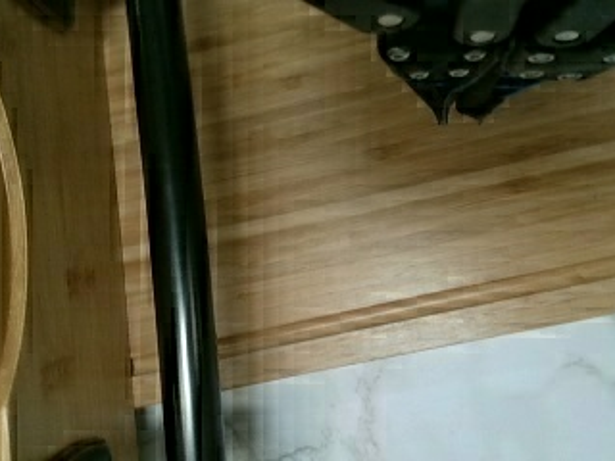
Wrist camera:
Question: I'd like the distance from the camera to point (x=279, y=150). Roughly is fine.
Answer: about 29 cm

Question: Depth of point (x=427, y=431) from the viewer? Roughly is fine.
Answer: about 29 cm

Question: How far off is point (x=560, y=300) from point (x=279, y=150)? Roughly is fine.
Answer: about 15 cm

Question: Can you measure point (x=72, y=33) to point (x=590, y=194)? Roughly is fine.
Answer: about 25 cm

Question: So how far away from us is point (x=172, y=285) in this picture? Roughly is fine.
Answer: about 23 cm

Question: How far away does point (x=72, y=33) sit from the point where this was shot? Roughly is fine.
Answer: about 28 cm

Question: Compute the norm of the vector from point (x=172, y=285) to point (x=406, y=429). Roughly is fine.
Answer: about 14 cm

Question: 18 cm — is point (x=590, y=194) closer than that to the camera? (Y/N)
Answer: N

